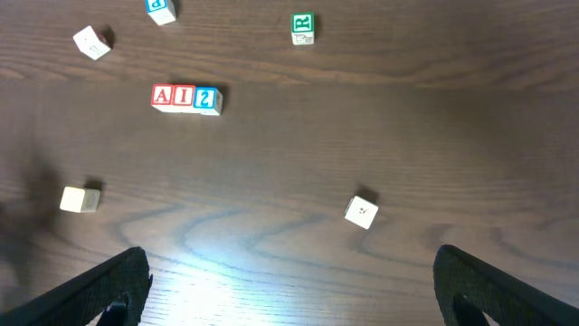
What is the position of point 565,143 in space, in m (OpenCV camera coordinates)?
(0.352, -0.023, 0.367)

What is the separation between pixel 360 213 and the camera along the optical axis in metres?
0.352

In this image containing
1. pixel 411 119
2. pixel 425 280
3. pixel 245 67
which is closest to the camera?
pixel 425 280

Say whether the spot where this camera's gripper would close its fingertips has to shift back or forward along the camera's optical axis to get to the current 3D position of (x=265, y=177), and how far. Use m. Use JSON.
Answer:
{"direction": "forward", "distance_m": 0.304}

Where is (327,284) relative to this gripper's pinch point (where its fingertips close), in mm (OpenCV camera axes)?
(51, 122, 278)

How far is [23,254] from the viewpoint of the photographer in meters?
0.417

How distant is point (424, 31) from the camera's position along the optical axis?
405mm

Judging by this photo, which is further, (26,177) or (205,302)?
(26,177)

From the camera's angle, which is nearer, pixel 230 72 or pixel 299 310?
pixel 299 310

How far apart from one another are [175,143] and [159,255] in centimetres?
15.6

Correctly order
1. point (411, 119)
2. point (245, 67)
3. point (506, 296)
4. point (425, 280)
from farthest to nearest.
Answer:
point (245, 67) > point (411, 119) > point (425, 280) > point (506, 296)

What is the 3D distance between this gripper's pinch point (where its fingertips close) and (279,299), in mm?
315

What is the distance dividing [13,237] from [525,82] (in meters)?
0.743

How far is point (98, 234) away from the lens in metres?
0.411

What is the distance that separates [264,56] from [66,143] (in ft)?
1.057

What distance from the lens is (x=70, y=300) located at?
6.3cm

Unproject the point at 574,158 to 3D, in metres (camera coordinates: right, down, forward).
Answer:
(0.360, -0.005, 0.364)

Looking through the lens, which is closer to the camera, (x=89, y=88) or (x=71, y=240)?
(x=71, y=240)

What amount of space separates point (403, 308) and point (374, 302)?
0.120 ft

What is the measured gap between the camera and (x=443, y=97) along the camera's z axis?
390 millimetres

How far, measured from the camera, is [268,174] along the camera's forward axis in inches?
15.72

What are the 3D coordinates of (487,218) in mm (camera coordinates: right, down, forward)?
(251, 71, 364)

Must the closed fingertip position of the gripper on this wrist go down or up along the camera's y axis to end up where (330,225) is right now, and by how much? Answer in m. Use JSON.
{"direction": "down", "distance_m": 0.047}

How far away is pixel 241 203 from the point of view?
398 millimetres

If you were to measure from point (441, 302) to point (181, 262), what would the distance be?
1.213ft

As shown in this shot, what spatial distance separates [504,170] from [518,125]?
0.063 meters

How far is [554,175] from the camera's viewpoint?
1.192ft
